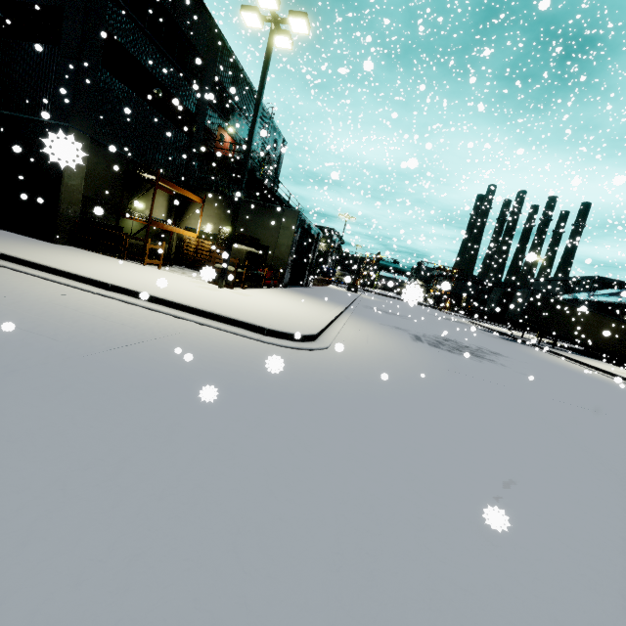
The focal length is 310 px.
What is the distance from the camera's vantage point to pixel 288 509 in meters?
2.41

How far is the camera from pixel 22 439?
2439mm

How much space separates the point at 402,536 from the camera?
242 cm

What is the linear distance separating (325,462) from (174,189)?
18.0m

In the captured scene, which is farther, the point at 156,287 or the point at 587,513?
the point at 156,287

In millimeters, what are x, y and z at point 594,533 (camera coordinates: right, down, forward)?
(2718, 2132, 3025)

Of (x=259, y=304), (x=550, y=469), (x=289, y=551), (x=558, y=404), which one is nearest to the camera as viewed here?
(x=289, y=551)

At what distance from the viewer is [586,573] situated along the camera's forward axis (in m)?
2.49

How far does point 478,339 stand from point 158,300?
64.8 ft

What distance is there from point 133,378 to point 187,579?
2715mm

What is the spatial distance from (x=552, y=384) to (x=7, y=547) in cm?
1338

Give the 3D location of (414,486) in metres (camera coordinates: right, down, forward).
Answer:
(1.00, 1.71, 3.08)

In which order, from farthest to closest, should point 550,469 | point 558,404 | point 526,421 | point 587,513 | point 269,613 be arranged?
point 558,404
point 526,421
point 550,469
point 587,513
point 269,613

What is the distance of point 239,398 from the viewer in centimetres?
400

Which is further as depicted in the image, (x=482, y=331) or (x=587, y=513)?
(x=482, y=331)

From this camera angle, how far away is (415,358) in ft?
30.9

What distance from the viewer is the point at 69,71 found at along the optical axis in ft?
41.3

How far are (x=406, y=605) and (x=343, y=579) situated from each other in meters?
0.39

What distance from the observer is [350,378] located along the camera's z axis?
19.7 ft

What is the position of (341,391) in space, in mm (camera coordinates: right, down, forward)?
(476, 1299, 5164)

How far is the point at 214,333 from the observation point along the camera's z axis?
6.77 m

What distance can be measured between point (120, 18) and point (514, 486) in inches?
835
